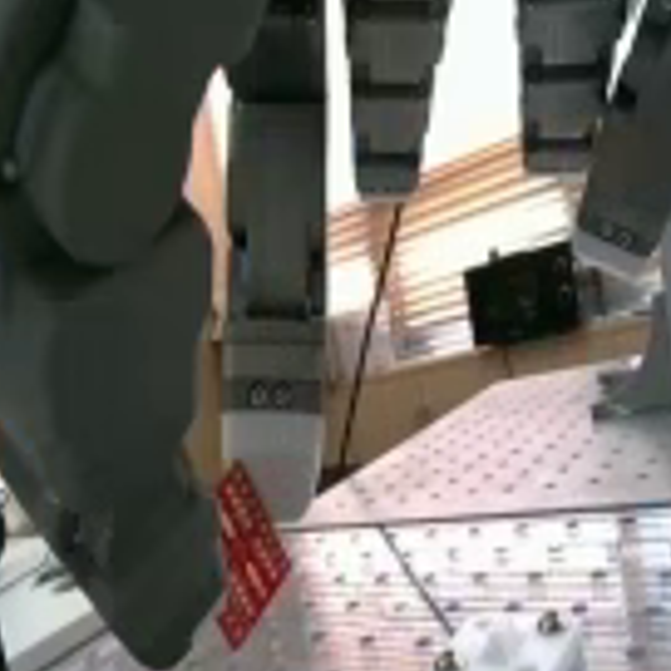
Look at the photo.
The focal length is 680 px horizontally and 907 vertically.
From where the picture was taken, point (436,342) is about 304.8 centimetres away.
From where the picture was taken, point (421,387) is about 291.0 centimetres away.
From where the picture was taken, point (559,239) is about 265.0 centimetres away.
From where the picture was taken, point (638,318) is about 228.1 centimetres away.
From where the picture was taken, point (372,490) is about 47.8 centimetres away.
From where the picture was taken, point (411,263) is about 313.0 centimetres away.
